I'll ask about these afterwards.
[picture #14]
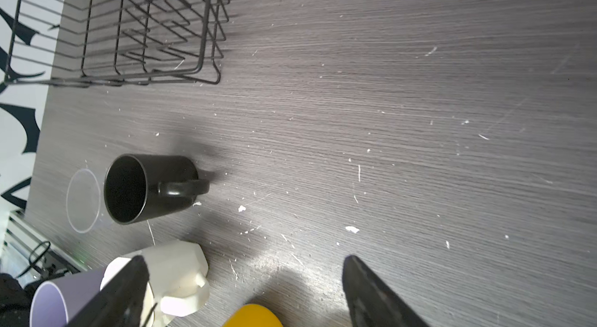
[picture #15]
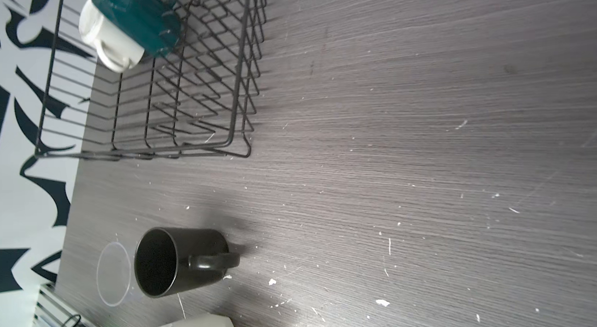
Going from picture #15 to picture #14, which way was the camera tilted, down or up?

down

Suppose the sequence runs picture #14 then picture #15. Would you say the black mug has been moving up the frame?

no

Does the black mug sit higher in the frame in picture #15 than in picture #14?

no

